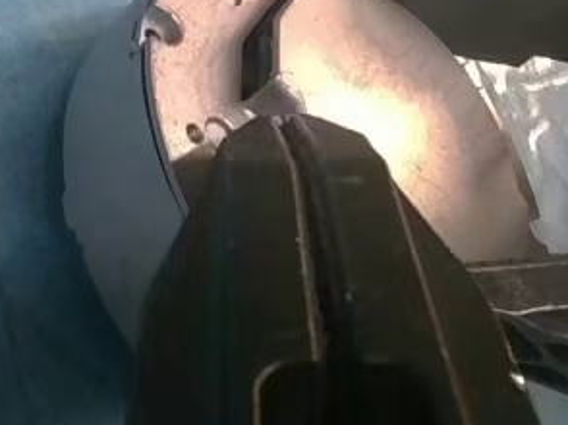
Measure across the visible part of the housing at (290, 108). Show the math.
Physical size ≈ 7.4 cm
Endpoints: (62, 158), (466, 71)
Size in pixels = sqrt((466 - 62)^2 + (158 - 71)^2) = 413 px
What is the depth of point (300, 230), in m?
0.073
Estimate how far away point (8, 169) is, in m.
0.122
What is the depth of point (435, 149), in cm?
12.2
